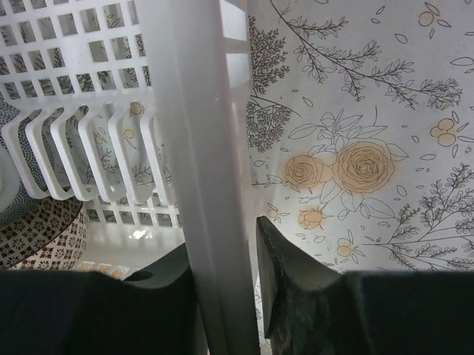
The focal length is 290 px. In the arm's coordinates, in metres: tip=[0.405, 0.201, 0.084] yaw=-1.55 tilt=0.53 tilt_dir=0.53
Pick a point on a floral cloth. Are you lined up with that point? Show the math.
Floral cloth: at (361, 103)
Where the gripper would land: (268, 163)
Gap right in the image ≈ 0.058 m
Gap up in the image ≈ 0.047 m
Image right, in the arm's axes = (cos(yaw), sin(yaw)) = (cos(-1.55), sin(-1.55)) = (0.021, -1.000)
Image up, in the arm's axes = (-sin(yaw), cos(yaw)) = (1.000, 0.021)
Move = gap right * image right + gap up * image up = 0.058 * (0.021, -1.000) + 0.047 * (1.000, 0.021) = (0.048, -0.057) m
Target = tip + move = (0.405, 0.201) + (0.048, -0.057) = (0.453, 0.144) m
Distance to move = sqrt(0.048^2 + (-0.057)^2) = 0.075 m
Lined up (within 0.02 m)? 0.075 >= 0.02, so no
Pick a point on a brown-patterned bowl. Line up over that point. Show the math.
Brown-patterned bowl: at (47, 239)
Where the gripper would land: (268, 163)
Gap right in the image ≈ -0.157 m
Gap up in the image ≈ -0.053 m
Image right, in the arm's axes = (cos(yaw), sin(yaw)) = (cos(-1.55), sin(-1.55)) = (0.021, -1.000)
Image up, in the arm's axes = (-sin(yaw), cos(yaw)) = (1.000, 0.021)
Move = gap right * image right + gap up * image up = -0.157 * (0.021, -1.000) + (-0.053) * (1.000, 0.021) = (-0.056, 0.156) m
Target = tip + move = (0.405, 0.201) + (-0.056, 0.156) = (0.349, 0.357) m
Distance to move = sqrt((-0.056)^2 + 0.156^2) = 0.166 m
Lined up to begin with (within 0.02 m)? 0.166 >= 0.02, so no
